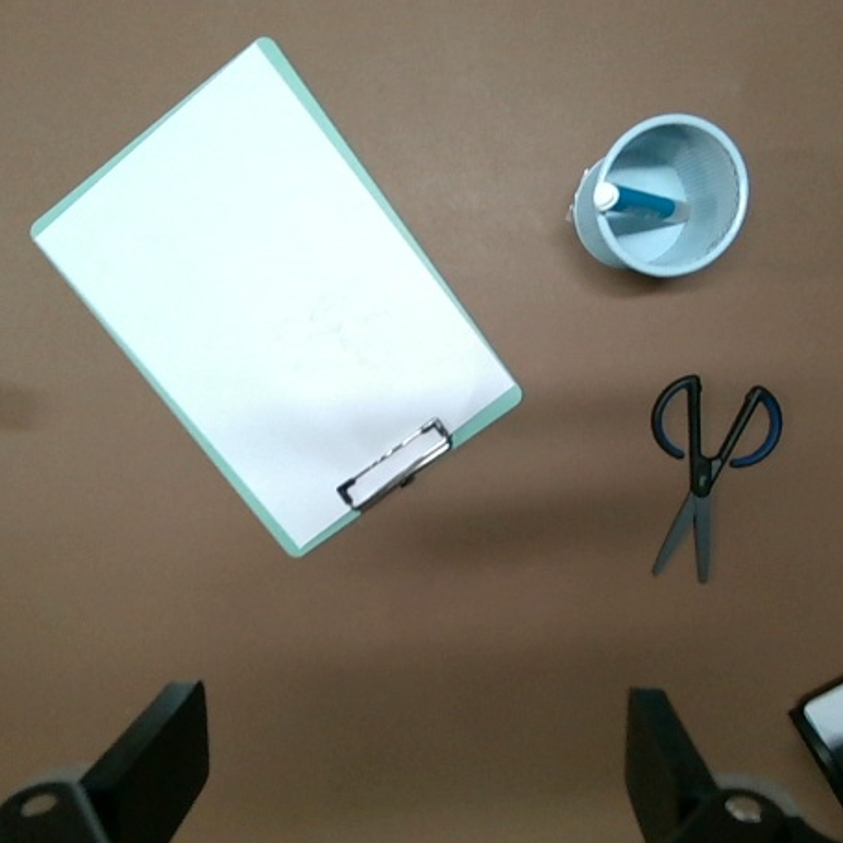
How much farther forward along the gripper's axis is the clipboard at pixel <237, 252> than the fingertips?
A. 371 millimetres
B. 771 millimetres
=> A. 371 millimetres
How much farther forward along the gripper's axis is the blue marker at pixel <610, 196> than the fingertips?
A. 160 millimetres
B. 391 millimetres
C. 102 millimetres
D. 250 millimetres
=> D. 250 millimetres
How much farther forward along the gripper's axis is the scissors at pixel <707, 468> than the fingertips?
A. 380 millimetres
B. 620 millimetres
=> A. 380 millimetres
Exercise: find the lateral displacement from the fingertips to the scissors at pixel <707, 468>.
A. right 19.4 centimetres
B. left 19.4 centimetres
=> A. right 19.4 centimetres
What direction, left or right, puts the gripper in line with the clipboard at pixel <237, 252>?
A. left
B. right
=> A. left
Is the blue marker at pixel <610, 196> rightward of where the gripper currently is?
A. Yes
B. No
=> A. Yes
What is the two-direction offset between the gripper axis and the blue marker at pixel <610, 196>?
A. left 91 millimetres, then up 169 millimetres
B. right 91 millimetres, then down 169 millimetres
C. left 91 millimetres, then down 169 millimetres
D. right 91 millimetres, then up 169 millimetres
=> D. right 91 millimetres, then up 169 millimetres
